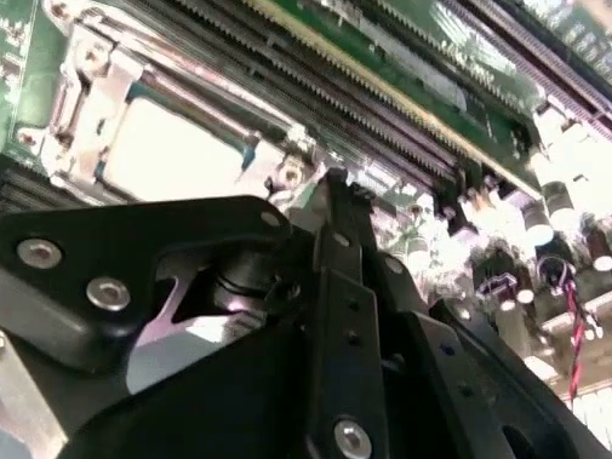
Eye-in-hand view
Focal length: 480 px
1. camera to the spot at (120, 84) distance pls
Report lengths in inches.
It's 5.6 in away.
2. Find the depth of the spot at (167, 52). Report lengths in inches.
Maybe 5.4 in.
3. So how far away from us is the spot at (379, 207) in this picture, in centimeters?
Somewhere near 16.5 cm.
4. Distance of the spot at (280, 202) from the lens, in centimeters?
Approximately 16.9 cm.
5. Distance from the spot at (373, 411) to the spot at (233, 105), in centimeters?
Straight line: 10.5 cm.
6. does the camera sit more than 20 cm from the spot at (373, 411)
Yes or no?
no
